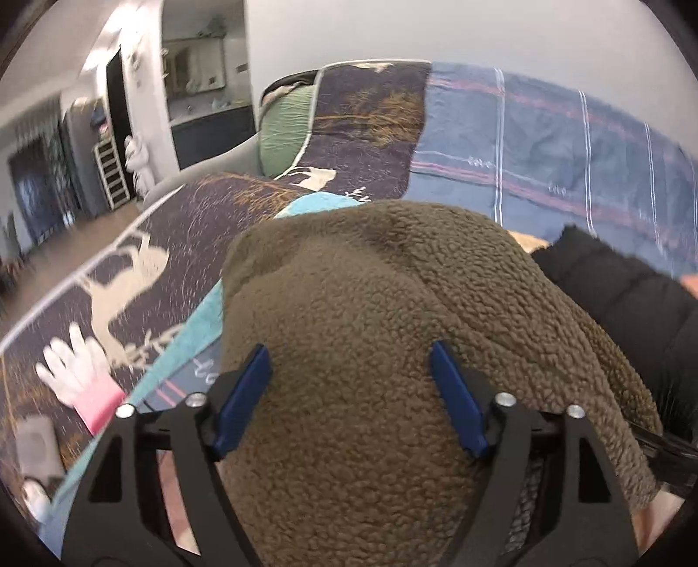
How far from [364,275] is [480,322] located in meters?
0.066

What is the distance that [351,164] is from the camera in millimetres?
779

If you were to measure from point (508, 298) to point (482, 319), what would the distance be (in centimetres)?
1.9

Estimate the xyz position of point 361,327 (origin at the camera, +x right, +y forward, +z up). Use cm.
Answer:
(0.6, 12.4, -2.4)

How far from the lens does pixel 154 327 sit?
25.7 centimetres

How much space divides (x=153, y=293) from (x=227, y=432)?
1.064 feet

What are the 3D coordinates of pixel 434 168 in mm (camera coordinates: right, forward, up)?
(222, 637, 284)

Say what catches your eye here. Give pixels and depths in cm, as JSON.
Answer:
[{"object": "dark deer-print blanket", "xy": [175, 244], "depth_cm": 35.2}, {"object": "blue plaid cover", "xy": [545, 144], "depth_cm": 54.8}, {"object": "green cushion", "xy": [284, 127], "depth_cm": 92.4}, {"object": "brown fleece garment", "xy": [371, 314], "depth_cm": 12.8}]

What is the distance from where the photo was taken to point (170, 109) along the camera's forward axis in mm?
2025

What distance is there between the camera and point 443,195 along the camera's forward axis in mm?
612

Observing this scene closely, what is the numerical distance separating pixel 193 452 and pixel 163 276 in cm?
35.1

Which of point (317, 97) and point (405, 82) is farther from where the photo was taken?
point (317, 97)

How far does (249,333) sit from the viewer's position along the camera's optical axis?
0.142 m

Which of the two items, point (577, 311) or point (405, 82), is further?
point (405, 82)

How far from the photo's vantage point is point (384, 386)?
104mm

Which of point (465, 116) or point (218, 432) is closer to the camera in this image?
point (218, 432)

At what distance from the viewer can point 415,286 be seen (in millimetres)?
137

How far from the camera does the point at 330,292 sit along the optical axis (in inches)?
5.63
